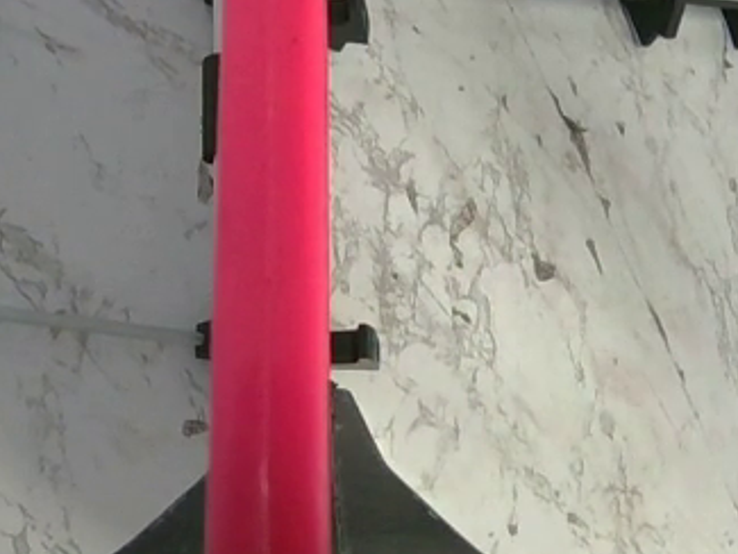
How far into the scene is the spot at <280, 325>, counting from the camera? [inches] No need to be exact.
2 in or so.
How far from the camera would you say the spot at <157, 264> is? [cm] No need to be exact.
32 cm or so.
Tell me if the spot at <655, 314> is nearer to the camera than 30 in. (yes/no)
yes
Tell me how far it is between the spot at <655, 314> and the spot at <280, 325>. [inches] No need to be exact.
About 20 in.
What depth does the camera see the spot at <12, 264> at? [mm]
Roughly 285 mm from the viewpoint.
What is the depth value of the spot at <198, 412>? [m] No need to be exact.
Maybe 0.32 m.
